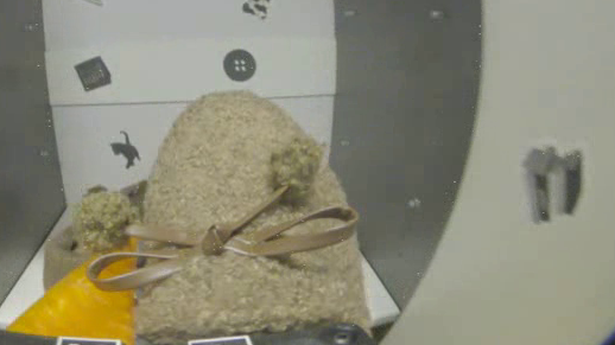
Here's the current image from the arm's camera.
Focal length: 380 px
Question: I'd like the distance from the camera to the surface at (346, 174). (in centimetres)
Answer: 46 centimetres.

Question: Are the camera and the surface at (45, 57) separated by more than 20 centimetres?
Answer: Yes.

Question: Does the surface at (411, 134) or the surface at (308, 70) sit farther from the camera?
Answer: The surface at (308, 70).

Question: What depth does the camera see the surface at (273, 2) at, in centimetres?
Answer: 40 centimetres.

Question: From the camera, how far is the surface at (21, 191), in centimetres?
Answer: 31 centimetres.

